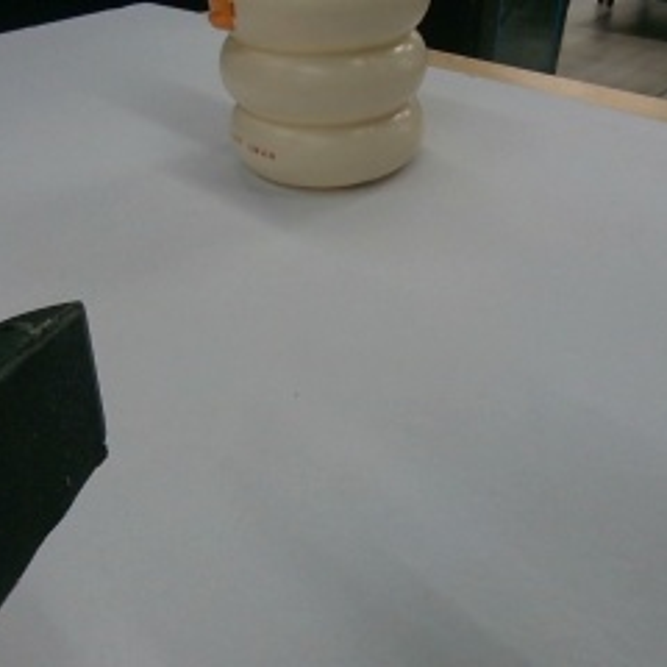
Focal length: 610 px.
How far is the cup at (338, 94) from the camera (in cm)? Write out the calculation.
Real size ~ 8.7 cm
Opposite edges: (232, 94), (415, 94)
Size in pixels = 415 - 232 = 183 px
Depth = focal length * real size / size in pixels = 610 * 8.7 / 183 = 29.0 cm
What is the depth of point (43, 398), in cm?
7.6
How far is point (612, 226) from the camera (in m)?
0.274
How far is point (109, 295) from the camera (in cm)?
24.0
